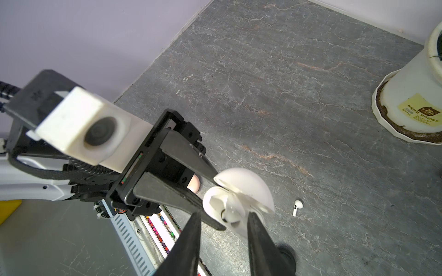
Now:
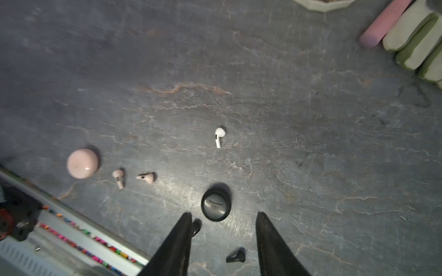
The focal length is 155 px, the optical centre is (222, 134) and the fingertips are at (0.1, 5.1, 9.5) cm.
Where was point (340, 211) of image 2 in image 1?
out of view
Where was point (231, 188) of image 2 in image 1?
[297, 255]
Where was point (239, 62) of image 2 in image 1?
[325, 155]
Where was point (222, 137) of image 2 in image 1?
[299, 208]
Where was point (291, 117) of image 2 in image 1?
[364, 217]
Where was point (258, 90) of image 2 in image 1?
[337, 183]
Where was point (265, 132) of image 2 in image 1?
[337, 219]
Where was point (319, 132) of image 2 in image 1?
[390, 241]
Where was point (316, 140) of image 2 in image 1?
[386, 247]
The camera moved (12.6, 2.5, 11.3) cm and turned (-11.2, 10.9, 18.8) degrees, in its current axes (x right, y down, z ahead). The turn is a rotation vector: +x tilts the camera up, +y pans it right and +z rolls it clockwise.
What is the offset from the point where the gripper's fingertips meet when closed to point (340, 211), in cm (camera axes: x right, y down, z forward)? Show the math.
In image 1: out of view, so can't triangulate
Depth ≈ 24.6 cm
Right of the camera ≈ 18.8 cm
Down from the camera ≈ 11.5 cm
Offset = (right, down, depth) - fingertips = (18.8, 11.5, 24.6) - (0.1, 5.1, 9.5) = (18.7, 6.4, 15.1) cm
Is that point where the fingertips would close? no
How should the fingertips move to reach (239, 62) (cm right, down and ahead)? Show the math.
In image 1: (325, 155)
Lens distortion: small
Corrected for the turn = (325, 155) rotated by (11.2, -10.9, -18.8) degrees = (285, 98)
Shift in x = 285 - 239 = 46 px
Pixels from centre = 285 - 222 = 63 px
Depth = (focal length · move right - pixels from centre · move ahead) / shift = (155 · 12.6 - 63 · 11.3) / 46 = (1953 - 711.9) / 46 = 1241.1 / 46 = 27.0 cm
Right of the camera ≈ 3.1 cm
Down from the camera ≈ -11.6 cm
Offset = (right, down, depth) - fingertips = (3.1, -11.6, 27.0) - (0.1, 5.1, 9.5) = (3.0, -16.7, 17.5) cm
Is that point where the fingertips would close? no
